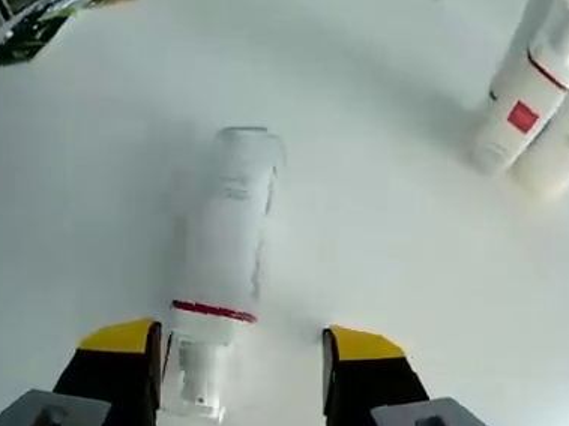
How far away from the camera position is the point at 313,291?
138 mm

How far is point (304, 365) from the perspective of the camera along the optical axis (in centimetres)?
12.4

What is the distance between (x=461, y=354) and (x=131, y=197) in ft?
0.61

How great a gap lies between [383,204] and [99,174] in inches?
6.06

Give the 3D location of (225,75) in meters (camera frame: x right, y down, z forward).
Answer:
(-0.037, -0.090, 0.192)

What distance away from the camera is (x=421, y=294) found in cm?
14.0

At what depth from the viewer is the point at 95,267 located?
13.1 cm

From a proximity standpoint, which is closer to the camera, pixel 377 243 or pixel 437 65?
pixel 377 243

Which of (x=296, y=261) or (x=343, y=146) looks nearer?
(x=296, y=261)

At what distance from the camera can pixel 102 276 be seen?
0.13m

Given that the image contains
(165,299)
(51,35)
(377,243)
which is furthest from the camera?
(51,35)

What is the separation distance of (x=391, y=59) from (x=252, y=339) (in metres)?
0.21

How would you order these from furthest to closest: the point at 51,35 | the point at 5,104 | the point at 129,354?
the point at 51,35
the point at 5,104
the point at 129,354

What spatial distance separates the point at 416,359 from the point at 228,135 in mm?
137

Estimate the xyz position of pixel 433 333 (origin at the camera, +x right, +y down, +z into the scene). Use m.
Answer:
(0.072, 0.058, 0.133)

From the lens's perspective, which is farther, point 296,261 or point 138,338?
point 296,261

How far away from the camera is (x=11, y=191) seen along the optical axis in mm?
142

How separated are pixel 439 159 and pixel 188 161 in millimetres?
147

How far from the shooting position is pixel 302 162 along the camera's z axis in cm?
16.7

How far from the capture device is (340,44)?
218 mm

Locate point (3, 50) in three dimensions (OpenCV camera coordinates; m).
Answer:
(-0.298, -0.172, 0.206)

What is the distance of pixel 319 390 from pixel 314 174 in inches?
4.13

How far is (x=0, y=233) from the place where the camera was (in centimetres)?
13.0
